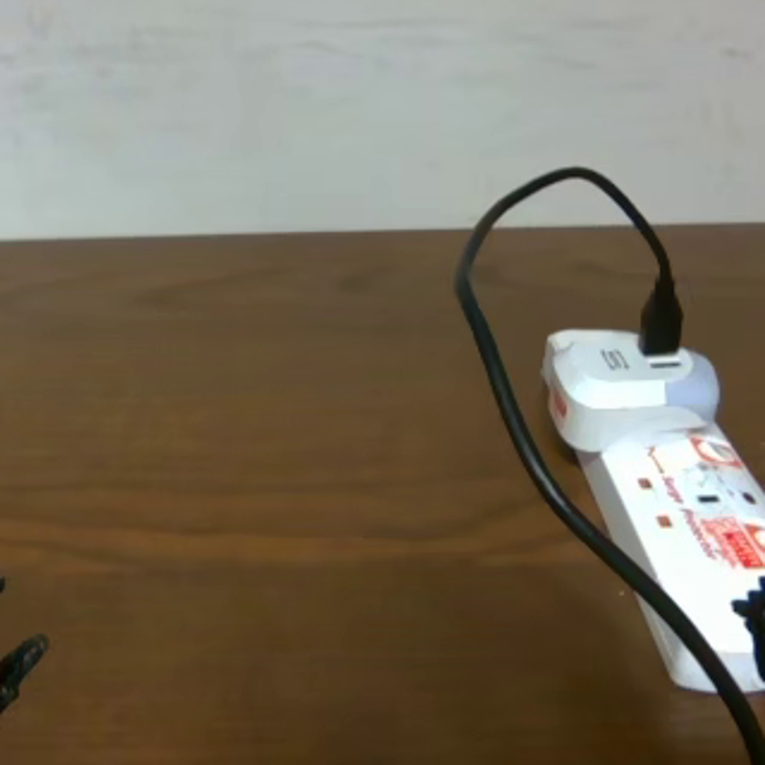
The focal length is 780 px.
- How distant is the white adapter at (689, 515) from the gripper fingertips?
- ~24.6 centimeters
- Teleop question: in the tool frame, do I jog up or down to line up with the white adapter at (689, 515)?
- down
